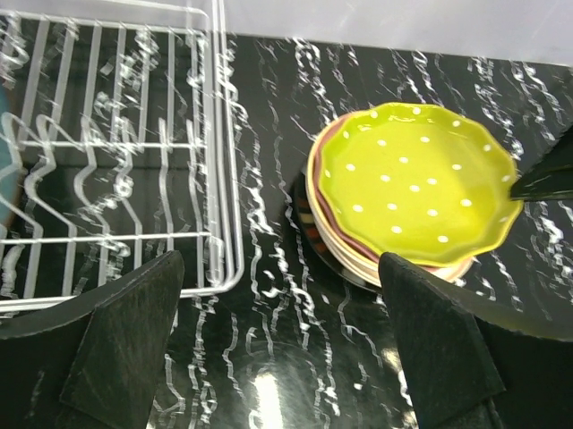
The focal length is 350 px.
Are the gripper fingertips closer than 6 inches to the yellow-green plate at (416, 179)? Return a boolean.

False

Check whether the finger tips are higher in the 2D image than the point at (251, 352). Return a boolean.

True

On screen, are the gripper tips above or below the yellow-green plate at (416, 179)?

Below

